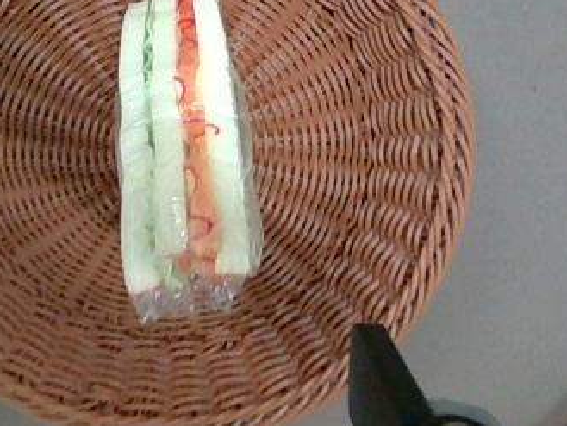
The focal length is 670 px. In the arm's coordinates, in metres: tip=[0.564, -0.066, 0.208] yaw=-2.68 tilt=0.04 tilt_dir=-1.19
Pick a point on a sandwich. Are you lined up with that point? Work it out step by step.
Sandwich: at (188, 152)
Spot straight below the gripper: (173, 233)
Error right in the image ≈ 0.005 m
Error up in the image ≈ 0.026 m
Image right, in the arm's axes = (cos(yaw), sin(yaw)) = (cos(-2.68), sin(-2.68)) = (-0.895, -0.445)
Image up, in the arm's axes = (-sin(yaw), cos(yaw)) = (0.445, -0.895)
Move = error right * image right + error up * image up = 0.005 * (-0.895, -0.445) + 0.026 * (0.445, -0.895) = (0.007, -0.025) m
Goal = tip + move = (0.564, -0.066) + (0.007, -0.025) = (0.571, -0.091) m
Distance to move = sqrt(0.007^2 + (-0.025)^2) = 0.026 m
Lined up (within 0.02 m)? 0.026 >= 0.02, so no
